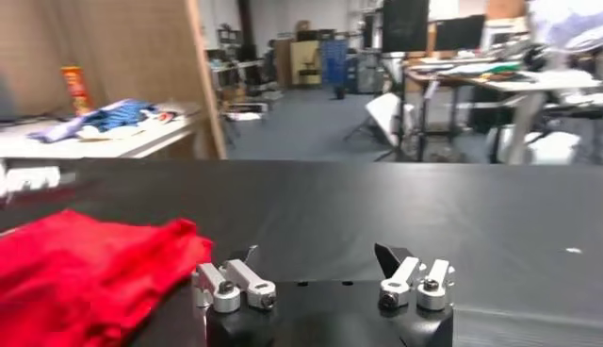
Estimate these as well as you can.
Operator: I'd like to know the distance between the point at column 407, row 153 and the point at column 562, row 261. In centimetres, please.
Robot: approx. 225.7 centimetres
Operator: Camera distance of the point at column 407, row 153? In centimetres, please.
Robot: approx. 248.1 centimetres
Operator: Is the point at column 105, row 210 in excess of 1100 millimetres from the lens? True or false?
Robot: false
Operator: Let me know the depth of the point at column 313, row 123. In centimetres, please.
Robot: approx. 419.9 centimetres
